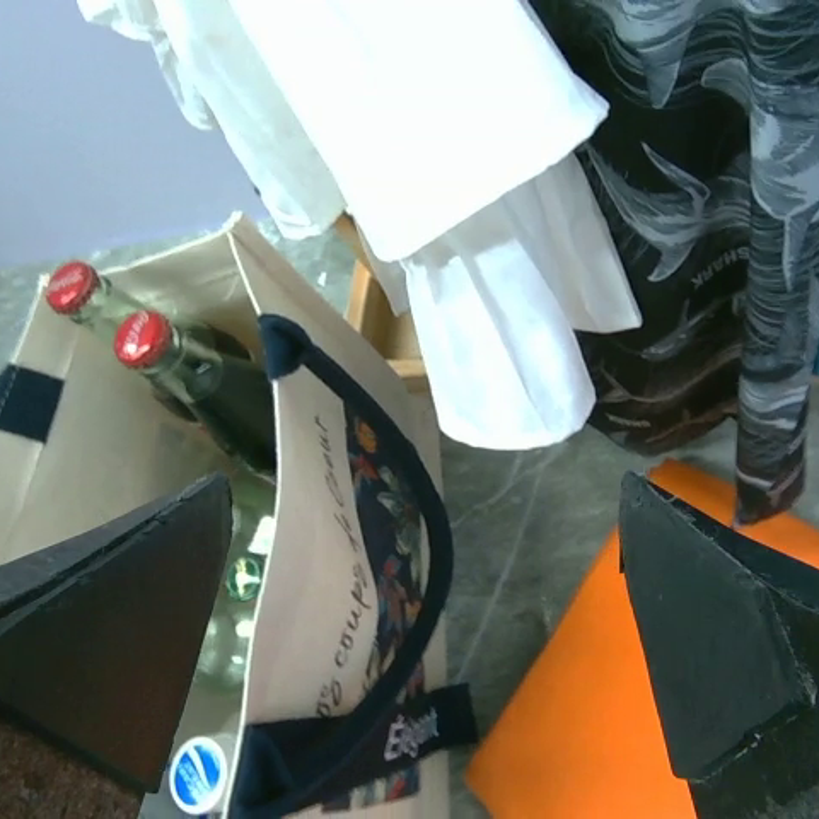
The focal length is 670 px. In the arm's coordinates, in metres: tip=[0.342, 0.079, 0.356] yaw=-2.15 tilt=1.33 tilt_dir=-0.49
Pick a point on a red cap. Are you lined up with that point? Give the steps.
Red cap: at (142, 342)
Spot straight below the gripper: (613, 634)
Offset right in the image ≈ -0.158 m
Offset up in the image ≈ 0.103 m
Image right, in the arm's axes = (cos(yaw), sin(yaw)) = (cos(-2.15), sin(-2.15)) = (-0.547, -0.837)
Image up, in the arm's axes = (-sin(yaw), cos(yaw)) = (0.837, -0.547)
Move = offset right × image right + offset up × image up = -0.158 × (-0.547, -0.837) + 0.103 × (0.837, -0.547) = (0.173, 0.076) m
New position = tip + move = (0.342, 0.079) + (0.173, 0.076) = (0.515, 0.155) m
Distance to move = √(0.173² + 0.076²) = 0.189 m
Lined up (within 0.02 m)? 0.189 ≥ 0.02, so no
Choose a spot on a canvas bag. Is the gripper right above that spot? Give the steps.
Canvas bag: at (87, 451)
Spot straight below the gripper: (613, 634)
Offset right in the image ≈ -0.273 m
Offset up in the image ≈ 0.096 m
Image right, in the arm's axes = (cos(yaw), sin(yaw)) = (cos(-2.15), sin(-2.15)) = (-0.547, -0.837)
Image up, in the arm's axes = (-sin(yaw), cos(yaw)) = (0.837, -0.547)
Move = offset right × image right + offset up × image up = -0.273 × (-0.547, -0.837) + 0.096 × (0.837, -0.547) = (0.230, 0.176) m
New position = tip + move = (0.342, 0.079) + (0.230, 0.176) = (0.572, 0.255) m
Distance to move = √(0.230² + 0.176²) = 0.290 m
Lined up (within 0.02 m)? 0.290 ≥ 0.02, so no
